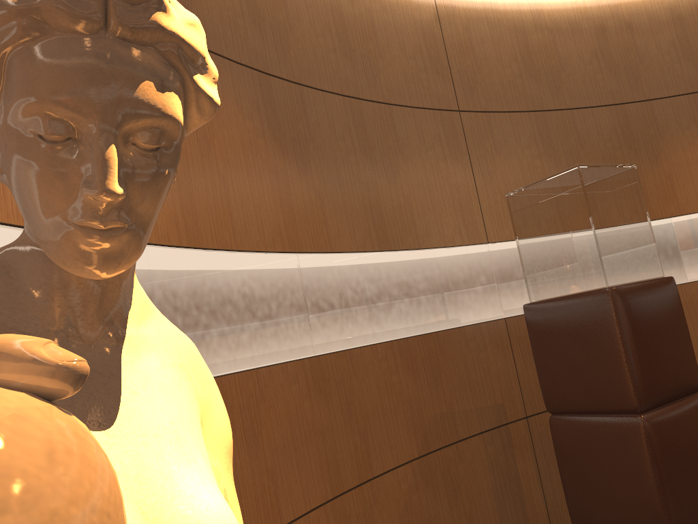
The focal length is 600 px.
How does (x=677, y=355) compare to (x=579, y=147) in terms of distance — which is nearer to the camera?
(x=677, y=355)

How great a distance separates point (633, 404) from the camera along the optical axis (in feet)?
7.45

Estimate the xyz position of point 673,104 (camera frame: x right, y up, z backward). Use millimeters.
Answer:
(2021, 980, -3769)

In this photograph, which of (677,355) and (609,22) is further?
(609,22)

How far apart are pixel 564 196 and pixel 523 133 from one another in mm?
1122

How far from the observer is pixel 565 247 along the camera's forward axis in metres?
2.50

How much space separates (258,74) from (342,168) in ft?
1.81

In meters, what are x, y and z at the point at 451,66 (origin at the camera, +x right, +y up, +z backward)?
(0.57, 1.08, -3.35)

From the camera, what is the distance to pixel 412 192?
9.78 feet

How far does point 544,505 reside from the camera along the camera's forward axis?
9.95ft

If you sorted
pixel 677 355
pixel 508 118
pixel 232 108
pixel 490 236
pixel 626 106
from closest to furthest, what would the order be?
pixel 232 108, pixel 677 355, pixel 490 236, pixel 508 118, pixel 626 106

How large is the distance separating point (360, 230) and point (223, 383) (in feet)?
3.46

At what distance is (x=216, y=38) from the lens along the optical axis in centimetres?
224

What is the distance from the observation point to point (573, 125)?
3.63 metres

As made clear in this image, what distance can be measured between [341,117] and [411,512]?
5.71ft

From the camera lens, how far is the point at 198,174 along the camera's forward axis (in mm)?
1985

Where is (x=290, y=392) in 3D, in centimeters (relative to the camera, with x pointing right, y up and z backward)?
(-21, -46, -214)

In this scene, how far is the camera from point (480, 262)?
3.16 meters

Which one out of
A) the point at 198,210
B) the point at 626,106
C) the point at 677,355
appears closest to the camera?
the point at 198,210

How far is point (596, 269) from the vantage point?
2383mm

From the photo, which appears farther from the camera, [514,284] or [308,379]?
[514,284]

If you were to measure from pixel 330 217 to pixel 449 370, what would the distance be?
0.95 metres

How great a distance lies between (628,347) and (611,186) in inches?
26.4
